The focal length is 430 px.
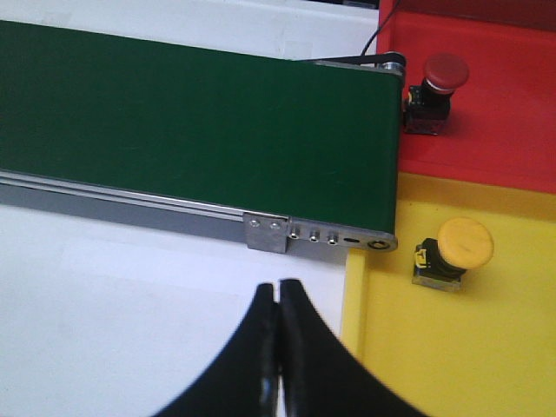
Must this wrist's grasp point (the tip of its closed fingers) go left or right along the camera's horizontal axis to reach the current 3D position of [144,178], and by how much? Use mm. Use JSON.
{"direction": "left", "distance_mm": 101}

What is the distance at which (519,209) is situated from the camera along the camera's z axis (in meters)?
0.382

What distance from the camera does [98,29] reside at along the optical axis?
490mm

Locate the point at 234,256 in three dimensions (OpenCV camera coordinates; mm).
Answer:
(-35, 51, 370)

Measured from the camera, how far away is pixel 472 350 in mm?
335

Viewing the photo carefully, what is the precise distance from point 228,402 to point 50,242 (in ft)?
1.189

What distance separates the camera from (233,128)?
0.345 metres

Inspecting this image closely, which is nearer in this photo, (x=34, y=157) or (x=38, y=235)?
(x=34, y=157)

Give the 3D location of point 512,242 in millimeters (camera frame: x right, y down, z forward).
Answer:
(207, 39, 377)

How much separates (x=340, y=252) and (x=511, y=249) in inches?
5.82

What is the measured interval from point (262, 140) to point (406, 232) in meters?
0.153

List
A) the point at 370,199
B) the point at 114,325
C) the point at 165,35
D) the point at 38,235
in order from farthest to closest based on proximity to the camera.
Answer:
the point at 165,35
the point at 38,235
the point at 114,325
the point at 370,199

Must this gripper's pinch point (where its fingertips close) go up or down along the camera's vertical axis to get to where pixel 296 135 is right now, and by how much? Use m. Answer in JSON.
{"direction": "up", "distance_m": 0.082}

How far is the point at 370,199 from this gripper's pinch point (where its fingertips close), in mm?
215

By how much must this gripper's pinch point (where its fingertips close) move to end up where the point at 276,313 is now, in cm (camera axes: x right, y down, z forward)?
(-0.3, -0.7, -2.2)

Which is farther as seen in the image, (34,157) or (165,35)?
(165,35)

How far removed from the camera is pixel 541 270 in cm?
36.5

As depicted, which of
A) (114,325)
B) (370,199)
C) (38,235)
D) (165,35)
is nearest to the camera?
(370,199)

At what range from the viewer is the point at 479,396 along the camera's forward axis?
32.0 centimetres

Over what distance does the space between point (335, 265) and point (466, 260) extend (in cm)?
11.0

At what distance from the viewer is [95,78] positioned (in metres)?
0.364

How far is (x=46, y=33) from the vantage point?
38.6 cm

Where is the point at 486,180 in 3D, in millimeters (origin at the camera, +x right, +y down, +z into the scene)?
(181, -16, 370)

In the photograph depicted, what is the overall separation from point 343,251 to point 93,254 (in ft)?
0.708

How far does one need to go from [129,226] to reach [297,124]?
0.568 ft

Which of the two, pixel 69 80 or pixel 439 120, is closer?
pixel 69 80

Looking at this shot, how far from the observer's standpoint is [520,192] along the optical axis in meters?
0.368
